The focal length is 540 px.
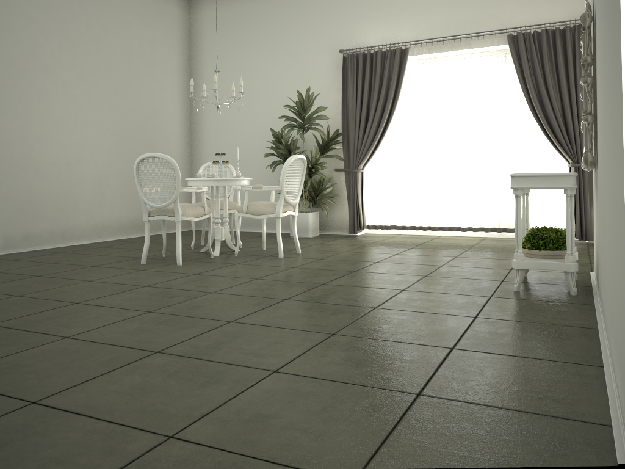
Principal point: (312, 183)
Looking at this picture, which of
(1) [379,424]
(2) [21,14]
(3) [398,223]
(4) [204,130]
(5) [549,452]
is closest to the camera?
(5) [549,452]

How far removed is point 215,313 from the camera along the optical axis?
316 cm

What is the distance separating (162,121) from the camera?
854 centimetres

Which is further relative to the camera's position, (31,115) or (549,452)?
(31,115)

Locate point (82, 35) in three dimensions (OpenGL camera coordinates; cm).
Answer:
(-306, 197, -717)

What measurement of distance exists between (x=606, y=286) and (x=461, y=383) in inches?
40.0

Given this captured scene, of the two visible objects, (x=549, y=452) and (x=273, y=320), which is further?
(x=273, y=320)

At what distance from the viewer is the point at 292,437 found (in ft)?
5.25

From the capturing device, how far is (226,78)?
8.83 meters

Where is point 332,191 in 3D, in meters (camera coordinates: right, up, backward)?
(0.30, -0.12, -7.99)

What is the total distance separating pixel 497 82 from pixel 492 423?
5.89 m

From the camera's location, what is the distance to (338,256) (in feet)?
18.3

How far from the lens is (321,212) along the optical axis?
808cm

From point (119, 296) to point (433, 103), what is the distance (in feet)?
16.4

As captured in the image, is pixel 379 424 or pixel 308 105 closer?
pixel 379 424

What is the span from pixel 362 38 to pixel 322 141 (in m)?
1.63

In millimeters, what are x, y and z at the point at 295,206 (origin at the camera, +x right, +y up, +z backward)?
(-187, -249, -5801)

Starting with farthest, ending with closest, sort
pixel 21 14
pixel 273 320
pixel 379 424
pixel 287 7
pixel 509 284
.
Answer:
pixel 287 7, pixel 21 14, pixel 509 284, pixel 273 320, pixel 379 424

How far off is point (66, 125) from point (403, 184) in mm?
4526

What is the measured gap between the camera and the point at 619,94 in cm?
163

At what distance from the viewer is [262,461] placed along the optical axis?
4.79 feet

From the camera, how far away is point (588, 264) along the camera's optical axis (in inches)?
189

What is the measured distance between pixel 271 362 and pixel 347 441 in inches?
29.7
